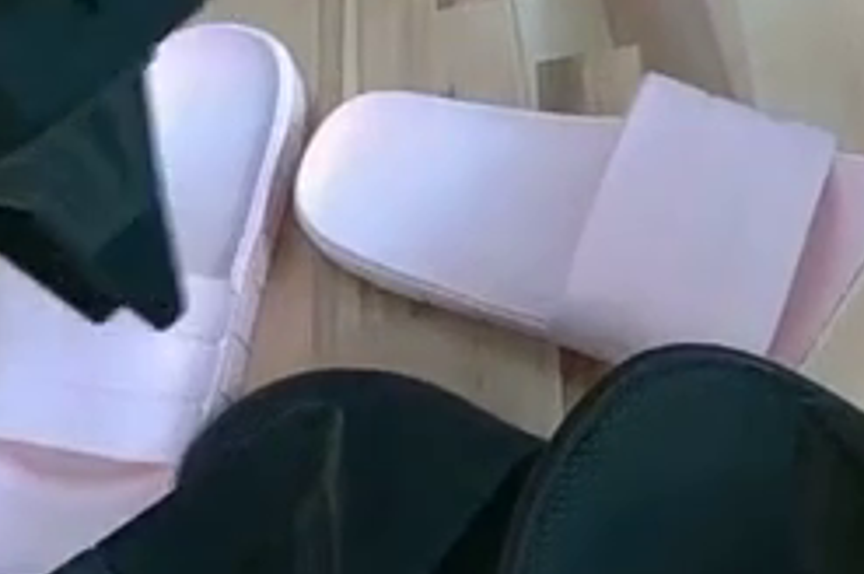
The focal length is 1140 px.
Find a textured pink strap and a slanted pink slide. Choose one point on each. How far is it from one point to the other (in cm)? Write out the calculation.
Textured pink strap: at (701, 222), depth ~ 37.3 cm
Slanted pink slide: at (85, 393), depth ~ 40.3 cm
Difference in the image plane ~ 22.1 cm
Depth difference = 40.3 - 37.3 = 3.0 cm
Distance = sqrt(difference in the image plane**2 + depth difference**2) = sqrt(22.1**2 + 3.0**2) = 22.3 cm
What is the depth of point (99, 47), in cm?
24.8
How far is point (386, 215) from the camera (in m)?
0.44
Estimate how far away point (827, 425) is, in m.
0.10
